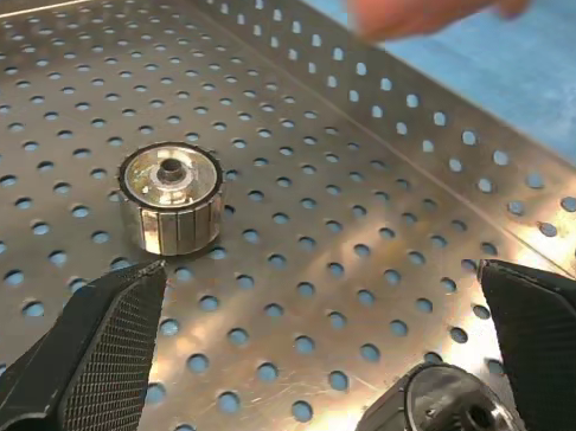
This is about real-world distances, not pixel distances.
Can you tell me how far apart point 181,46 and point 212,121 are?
0.078 metres

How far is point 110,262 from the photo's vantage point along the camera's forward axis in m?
0.202

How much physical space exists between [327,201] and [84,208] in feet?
0.393

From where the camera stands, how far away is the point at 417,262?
0.734ft

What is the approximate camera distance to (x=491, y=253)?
0.231m

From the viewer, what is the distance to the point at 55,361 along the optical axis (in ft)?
0.203

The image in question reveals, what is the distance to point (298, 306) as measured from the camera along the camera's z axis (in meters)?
0.202

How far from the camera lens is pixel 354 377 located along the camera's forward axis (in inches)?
7.29

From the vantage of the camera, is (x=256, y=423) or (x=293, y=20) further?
(x=293, y=20)

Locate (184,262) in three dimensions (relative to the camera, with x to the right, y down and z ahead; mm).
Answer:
(-47, 21, 208)

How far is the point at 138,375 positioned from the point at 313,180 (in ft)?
0.578

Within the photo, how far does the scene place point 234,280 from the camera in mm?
206

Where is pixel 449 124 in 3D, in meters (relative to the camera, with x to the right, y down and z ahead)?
(0.083, -0.047, 0.245)

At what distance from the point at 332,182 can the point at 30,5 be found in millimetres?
245

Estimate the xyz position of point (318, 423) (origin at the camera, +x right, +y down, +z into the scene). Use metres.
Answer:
(0.011, 0.077, 0.172)

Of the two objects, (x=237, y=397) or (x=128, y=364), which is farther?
(x=237, y=397)

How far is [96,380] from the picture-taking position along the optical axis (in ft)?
0.220

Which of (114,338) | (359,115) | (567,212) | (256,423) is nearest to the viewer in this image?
(114,338)

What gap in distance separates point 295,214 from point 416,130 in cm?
8.5

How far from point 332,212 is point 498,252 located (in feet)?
0.271

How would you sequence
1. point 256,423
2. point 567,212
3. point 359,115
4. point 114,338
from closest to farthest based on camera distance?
point 114,338 → point 256,423 → point 567,212 → point 359,115

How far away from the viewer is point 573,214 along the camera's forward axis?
0.724 ft

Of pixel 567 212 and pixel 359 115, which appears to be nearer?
pixel 567 212
